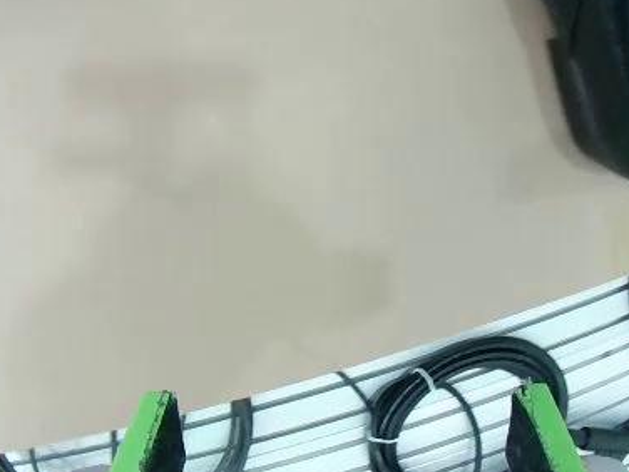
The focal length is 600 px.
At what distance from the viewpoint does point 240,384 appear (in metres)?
0.30

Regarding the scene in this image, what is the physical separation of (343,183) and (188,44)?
0.10 m

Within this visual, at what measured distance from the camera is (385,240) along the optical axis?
0.29 metres

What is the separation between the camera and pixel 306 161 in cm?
27.8

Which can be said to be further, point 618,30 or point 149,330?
point 149,330

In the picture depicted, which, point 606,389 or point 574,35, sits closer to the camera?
point 574,35

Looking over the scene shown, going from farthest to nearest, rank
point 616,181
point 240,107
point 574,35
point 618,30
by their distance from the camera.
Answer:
point 616,181
point 240,107
point 574,35
point 618,30

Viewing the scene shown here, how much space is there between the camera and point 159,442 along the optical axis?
12.0cm

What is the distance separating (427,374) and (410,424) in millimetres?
53

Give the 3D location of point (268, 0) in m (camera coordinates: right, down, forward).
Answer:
(-0.021, -0.106, 0.256)

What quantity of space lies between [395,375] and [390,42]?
288 mm

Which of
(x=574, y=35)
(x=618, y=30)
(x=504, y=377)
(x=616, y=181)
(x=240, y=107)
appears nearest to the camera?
(x=618, y=30)

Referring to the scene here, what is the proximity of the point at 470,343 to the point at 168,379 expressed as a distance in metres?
0.26

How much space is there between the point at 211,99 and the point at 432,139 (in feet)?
0.34

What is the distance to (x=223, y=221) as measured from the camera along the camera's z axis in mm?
281

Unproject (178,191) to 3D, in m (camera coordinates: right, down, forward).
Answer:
(-0.064, -0.021, 0.275)

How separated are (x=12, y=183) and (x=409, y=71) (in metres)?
0.20

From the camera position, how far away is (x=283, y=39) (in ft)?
0.86

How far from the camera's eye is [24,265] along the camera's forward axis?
276 mm

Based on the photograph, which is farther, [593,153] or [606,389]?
[606,389]

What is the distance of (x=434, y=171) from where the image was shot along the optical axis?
0.29 metres

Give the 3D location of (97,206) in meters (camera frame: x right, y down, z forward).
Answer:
(-0.102, -0.014, 0.272)

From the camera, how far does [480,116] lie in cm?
28.1
